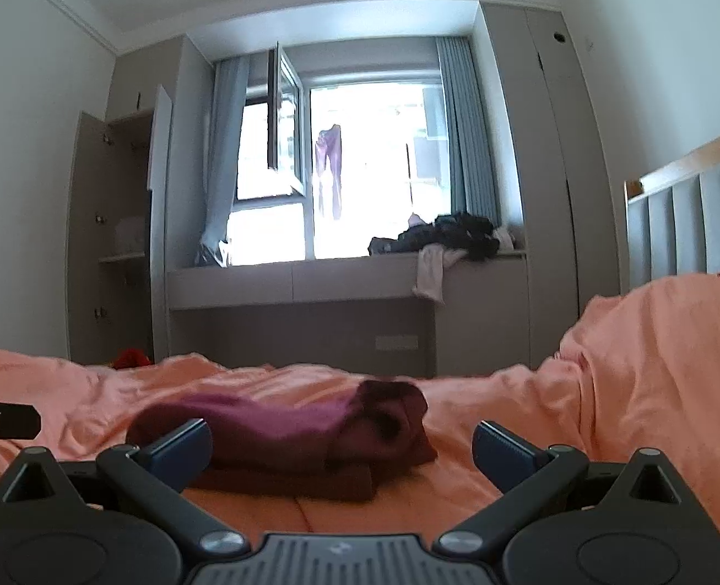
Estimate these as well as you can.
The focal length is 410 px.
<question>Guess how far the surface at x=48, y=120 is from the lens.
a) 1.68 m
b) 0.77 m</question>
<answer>a) 1.68 m</answer>
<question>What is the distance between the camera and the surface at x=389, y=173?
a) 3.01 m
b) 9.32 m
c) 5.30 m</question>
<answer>a) 3.01 m</answer>
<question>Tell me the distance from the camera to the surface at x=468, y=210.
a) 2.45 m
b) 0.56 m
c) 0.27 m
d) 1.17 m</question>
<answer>a) 2.45 m</answer>
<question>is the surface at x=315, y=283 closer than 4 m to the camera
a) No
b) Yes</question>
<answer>b) Yes</answer>
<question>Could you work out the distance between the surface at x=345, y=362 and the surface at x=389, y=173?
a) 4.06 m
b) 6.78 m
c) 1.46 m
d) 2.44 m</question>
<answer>c) 1.46 m</answer>
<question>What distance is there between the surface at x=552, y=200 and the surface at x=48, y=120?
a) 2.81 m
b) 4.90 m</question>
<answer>a) 2.81 m</answer>
